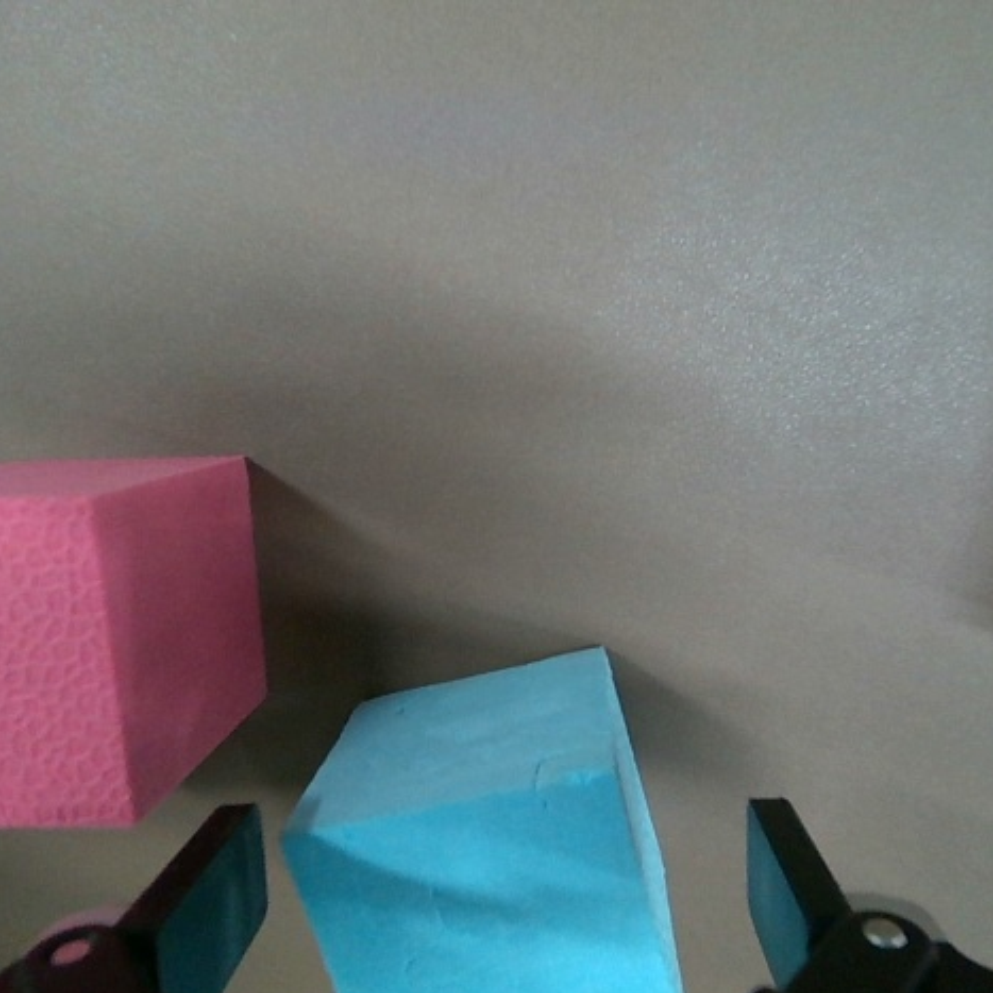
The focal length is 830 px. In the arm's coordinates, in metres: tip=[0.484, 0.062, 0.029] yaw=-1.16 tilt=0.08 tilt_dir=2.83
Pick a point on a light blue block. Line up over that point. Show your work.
Light blue block: pixel (468, 840)
Where the gripper would land: (507, 813)
Error right in the image ≈ -0.003 m
Error up in the image ≈ 0.010 m (measured parallel to the ground, though from here the point appears below the landing spot)
Image right, in the arm's axes = (cos(yaw), sin(yaw)) = (cos(-1.16), sin(-1.16)) = (0.399, -0.917)
Image up, in the arm's axes = (-sin(yaw), cos(yaw)) = (0.917, 0.399)
Move = error right * image right + error up * image up = -0.003 * (0.399, -0.917) + 0.010 * (0.917, 0.399) = (0.008, 0.007) m
Goal = tip + move = (0.484, 0.062) + (0.008, 0.007) = (0.492, 0.069) m
Length of the move = sqrt(0.008^2 + 0.007^2) = 0.011 m
Lined up to begin with (within 0.02 m)? 0.011 < 0.02, so yes
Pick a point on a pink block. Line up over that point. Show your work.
Pink block: pixel (73, 647)
Where the gripper would land: (507, 813)
Error right in the image ≈ -0.068 m
Error up in the image ≈ 0.043 m
Image right, in the arm's axes = (cos(yaw), sin(yaw)) = (cos(-1.16), sin(-1.16)) = (0.399, -0.917)
Image up, in the arm's axes = (-sin(yaw), cos(yaw)) = (0.917, 0.399)
Move = error right * image right + error up * image up = -0.068 * (0.399, -0.917) + 0.043 * (0.917, 0.399) = (0.012, 0.080) m
Goal = tip + move = (0.484, 0.062) + (0.012, 0.080) = (0.496, 0.142) m
Length of the move = sqrt(0.012^2 + 0.080^2) = 0.081 m
Lined up to begin with (within 0.02 m)? 0.081 >= 0.02, so no
